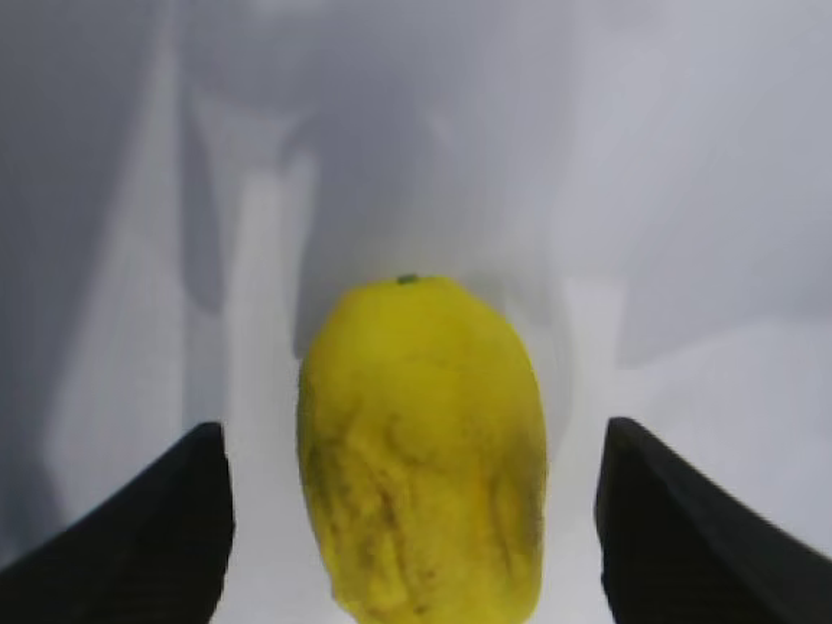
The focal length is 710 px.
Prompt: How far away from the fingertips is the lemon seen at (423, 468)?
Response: 0.004 m

